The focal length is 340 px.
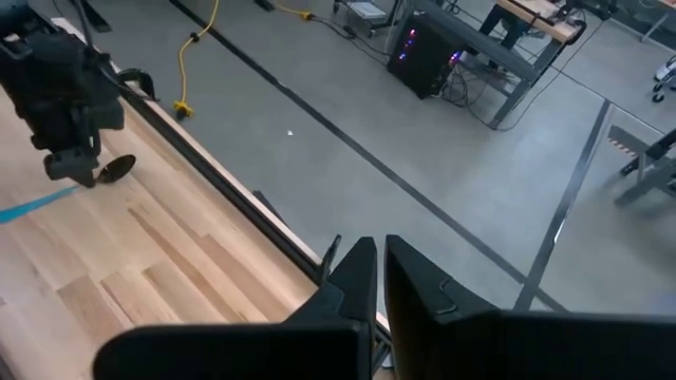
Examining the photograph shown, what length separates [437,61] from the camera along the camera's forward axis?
258.2 centimetres

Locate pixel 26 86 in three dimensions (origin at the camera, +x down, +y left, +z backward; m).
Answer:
(-0.126, 0.380, -0.405)

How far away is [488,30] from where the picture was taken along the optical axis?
2678mm

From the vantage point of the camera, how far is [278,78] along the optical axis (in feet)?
7.78

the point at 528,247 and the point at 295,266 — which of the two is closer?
the point at 295,266

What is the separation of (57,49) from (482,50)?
2.74 m

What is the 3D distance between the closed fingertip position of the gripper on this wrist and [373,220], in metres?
1.71

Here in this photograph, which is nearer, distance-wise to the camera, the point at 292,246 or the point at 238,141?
the point at 292,246

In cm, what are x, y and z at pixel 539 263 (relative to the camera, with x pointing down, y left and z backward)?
(41.6, -112.2, -194.7)

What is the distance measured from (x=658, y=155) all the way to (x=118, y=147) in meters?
3.45

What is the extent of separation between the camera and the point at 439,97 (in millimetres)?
2873

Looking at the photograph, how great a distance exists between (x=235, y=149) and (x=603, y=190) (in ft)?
9.17

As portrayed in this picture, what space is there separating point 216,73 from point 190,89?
0.24 m

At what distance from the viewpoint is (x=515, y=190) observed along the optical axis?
7.707 ft

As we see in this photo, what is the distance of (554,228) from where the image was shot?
219.6cm

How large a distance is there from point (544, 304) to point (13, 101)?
2.10 metres

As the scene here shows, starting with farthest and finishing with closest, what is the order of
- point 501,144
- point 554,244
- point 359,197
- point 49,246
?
1. point 501,144
2. point 554,244
3. point 359,197
4. point 49,246

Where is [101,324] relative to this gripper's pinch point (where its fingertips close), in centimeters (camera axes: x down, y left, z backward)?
(15.6, 32.7, -33.2)

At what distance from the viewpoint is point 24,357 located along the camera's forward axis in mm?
398

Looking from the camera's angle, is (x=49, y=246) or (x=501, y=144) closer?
(x=49, y=246)

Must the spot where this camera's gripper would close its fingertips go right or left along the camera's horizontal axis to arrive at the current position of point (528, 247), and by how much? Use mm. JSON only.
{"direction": "right", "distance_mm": 1086}

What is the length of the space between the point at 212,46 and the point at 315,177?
4.317ft

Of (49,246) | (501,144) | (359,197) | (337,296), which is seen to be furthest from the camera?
(501,144)

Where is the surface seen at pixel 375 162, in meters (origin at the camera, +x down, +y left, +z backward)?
(-0.178, -0.195, -2.110)

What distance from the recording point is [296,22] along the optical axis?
2988 millimetres

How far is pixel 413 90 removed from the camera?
2803 millimetres

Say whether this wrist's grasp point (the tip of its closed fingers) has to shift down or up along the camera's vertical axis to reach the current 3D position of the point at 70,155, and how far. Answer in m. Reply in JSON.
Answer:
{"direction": "up", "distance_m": 0.065}
